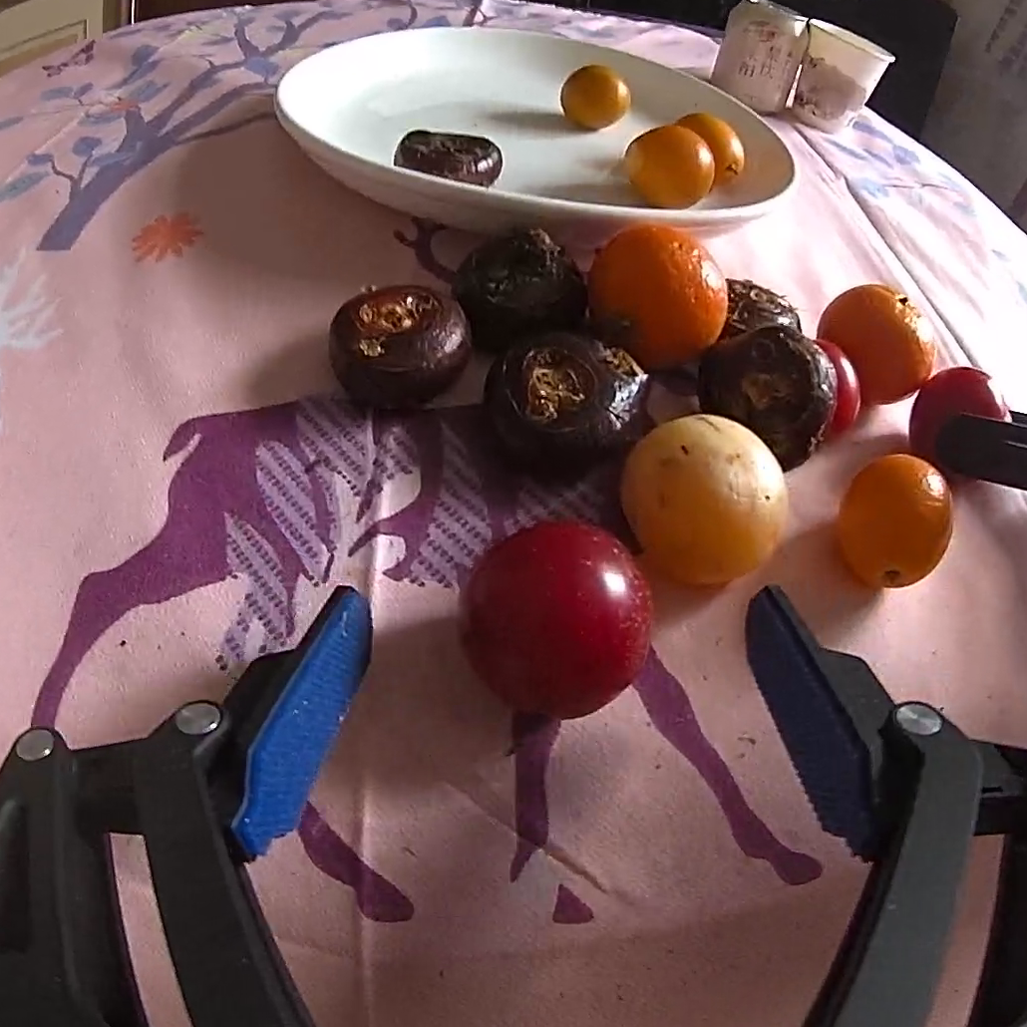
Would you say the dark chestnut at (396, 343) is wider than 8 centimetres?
No.
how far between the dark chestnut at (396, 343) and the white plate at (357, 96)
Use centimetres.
20.4 centimetres or so.
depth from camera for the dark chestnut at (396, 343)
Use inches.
Estimated at 6.3 inches.
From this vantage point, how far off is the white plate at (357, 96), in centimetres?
Roughly 27.5 centimetres.
